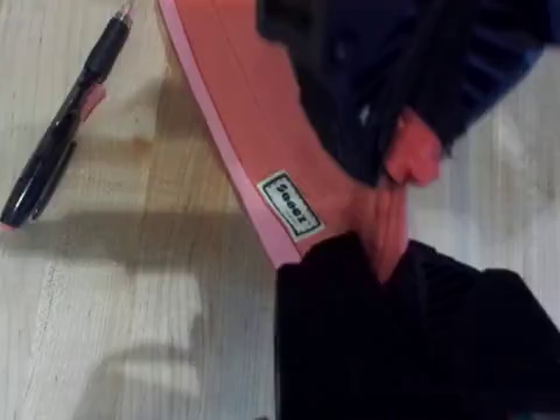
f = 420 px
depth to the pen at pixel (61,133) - 225 mm
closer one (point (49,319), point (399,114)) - point (399,114)
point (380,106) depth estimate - 119 mm
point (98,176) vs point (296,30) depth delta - 135 mm
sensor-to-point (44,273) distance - 219 mm
